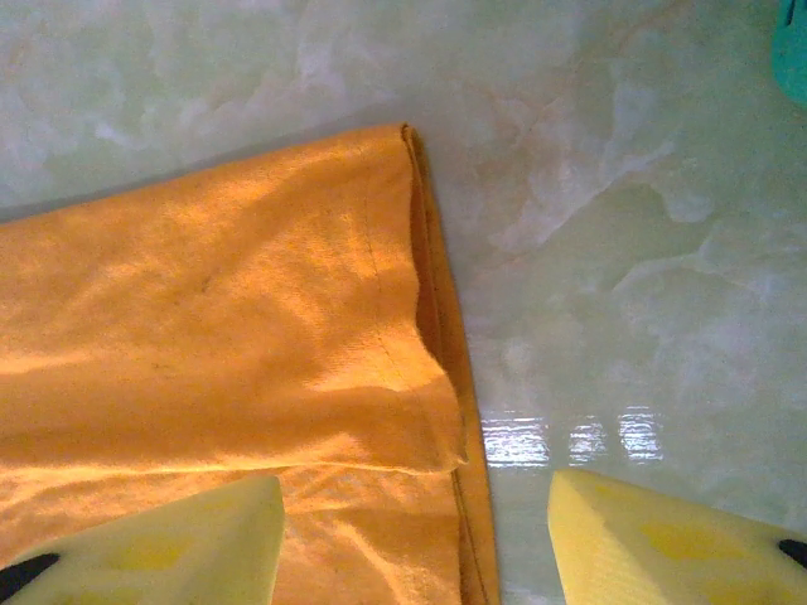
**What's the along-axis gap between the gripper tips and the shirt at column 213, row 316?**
0.088 m

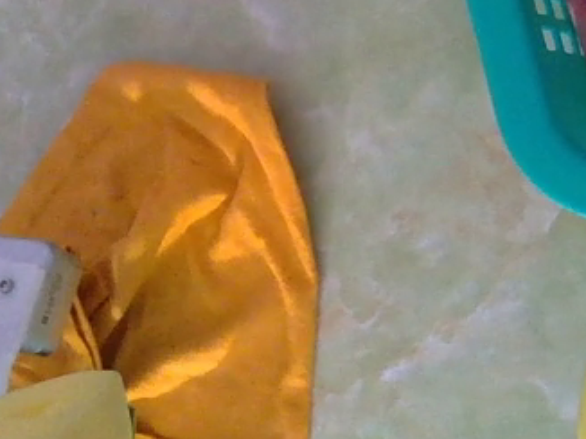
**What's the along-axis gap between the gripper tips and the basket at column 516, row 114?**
0.092 m

